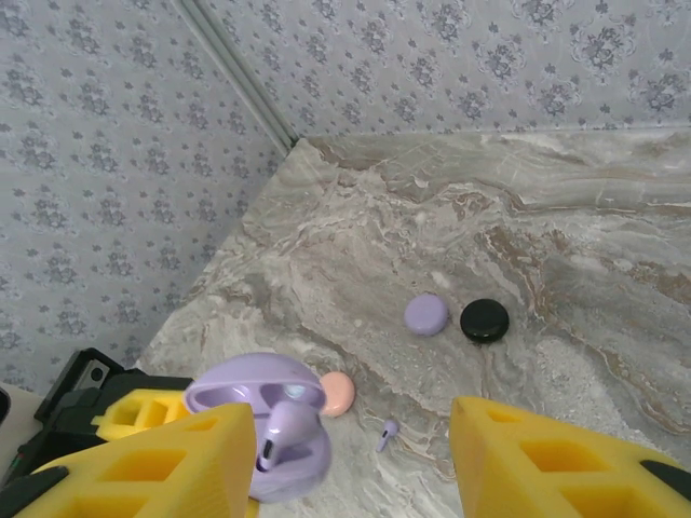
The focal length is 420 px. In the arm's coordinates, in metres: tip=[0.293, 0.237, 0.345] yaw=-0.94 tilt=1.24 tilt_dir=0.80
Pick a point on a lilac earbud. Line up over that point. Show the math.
Lilac earbud: pixel (294, 423)
Where the gripper would land: below the image
Offset right in the image ≈ -0.031 m
Offset up in the image ≈ 0.014 m
Image right, in the arm's axes = (cos(yaw), sin(yaw)) = (cos(-0.94), sin(-0.94)) = (0.590, -0.808)
Image up, in the arm's axes = (-sin(yaw), cos(yaw)) = (0.808, 0.590)
Move = offset right × image right + offset up × image up = -0.031 × (0.590, -0.808) + 0.014 × (0.808, 0.590) = (-0.007, 0.033) m
New position = tip + move = (0.293, 0.237) + (-0.007, 0.033) = (0.286, 0.270) m
Length of the move = √((-0.007)² + 0.033²) = 0.034 m
Lined up before the move (within 0.02 m)? 0.034 ≥ 0.02, so no
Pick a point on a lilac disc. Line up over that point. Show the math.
Lilac disc: pixel (425, 315)
Where the gripper would land: below the image
Offset right in the image ≈ -0.053 m
Offset up in the image ≈ 0.237 m
Image right, in the arm's axes = (cos(yaw), sin(yaw)) = (cos(-0.94), sin(-0.94)) = (0.590, -0.808)
Image up, in the arm's axes = (-sin(yaw), cos(yaw)) = (0.808, 0.590)
Move = offset right × image right + offset up × image up = -0.053 × (0.590, -0.808) + 0.237 × (0.808, 0.590) = (0.160, 0.183) m
New position = tip + move = (0.293, 0.237) + (0.160, 0.183) = (0.453, 0.420) m
Length of the move = √(0.160² + 0.183²) = 0.243 m
Lined up before the move (within 0.02 m)? 0.243 ≥ 0.02, so no
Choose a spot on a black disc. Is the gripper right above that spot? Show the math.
Black disc: pixel (483, 317)
Where the gripper would land: below the image
Offset right in the image ≈ 0.005 m
Offset up in the image ≈ 0.214 m
Image right, in the arm's axes = (cos(yaw), sin(yaw)) = (cos(-0.94), sin(-0.94)) = (0.590, -0.808)
Image up, in the arm's axes = (-sin(yaw), cos(yaw)) = (0.808, 0.590)
Move = offset right × image right + offset up × image up = 0.005 × (0.590, -0.808) + 0.214 × (0.808, 0.590) = (0.176, 0.122) m
New position = tip + move = (0.293, 0.237) + (0.176, 0.122) = (0.469, 0.359) m
Length of the move = √(0.176² + 0.122²) = 0.214 m
Lined up (within 0.02 m)? 0.214 ≥ 0.02, so no
